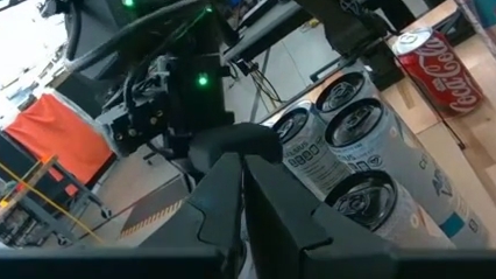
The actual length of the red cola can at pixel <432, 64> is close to 5.2 inches.
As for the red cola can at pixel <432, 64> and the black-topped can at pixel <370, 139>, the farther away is the red cola can.
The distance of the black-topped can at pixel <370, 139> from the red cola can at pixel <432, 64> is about 10.2 inches.
